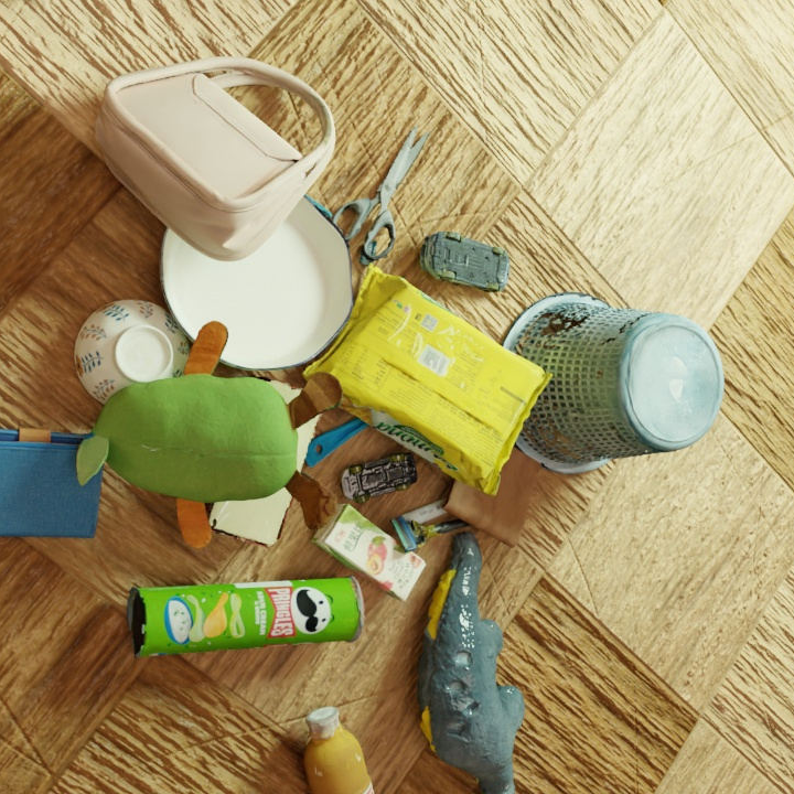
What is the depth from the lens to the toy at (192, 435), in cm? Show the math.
Opposite edges: (101, 409), (335, 407)
Real size parallel to the image plane ~ 22.3 cm
Apparent size = sqrt((335 - 101)**2 + (409 - 407)**2) = 234 px
Focal length ~ 1010 px
Depth = focal length * real size / apparent size = 1010 * 22.3 / 234 = 96.3 cm
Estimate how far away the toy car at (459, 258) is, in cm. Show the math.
Opposite edges: (421, 249), (509, 270)
Real size parallel to the image plane ~ 10.5 cm
Apparent size = sqrt((509 - 421)**2 + (270 - 249)**2) = 90 px
Depth = focal length * real size / apparent size = 1010 * 10.5 / 90 = 117.8 cm
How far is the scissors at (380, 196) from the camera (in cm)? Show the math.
Opposite edges: (420, 134), (335, 223)
Real size parallel to the image plane ~ 13.7 cm
Apparent size = sqrt((420 - 335)**2 + (223 - 134)**2) = 123 px
Depth = focal length * real size / apparent size = 1010 * 13.7 / 123 = 112.5 cm
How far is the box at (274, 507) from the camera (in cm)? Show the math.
Opposite edges: (290, 385), (237, 538)
Real size parallel to the image plane ~ 16.7 cm
Apparent size = sqrt((290 - 237)**2 + (538 - 385)**2) = 162 px
Depth = focal length * real size / apparent size = 1010 * 16.7 / 162 = 104.1 cm
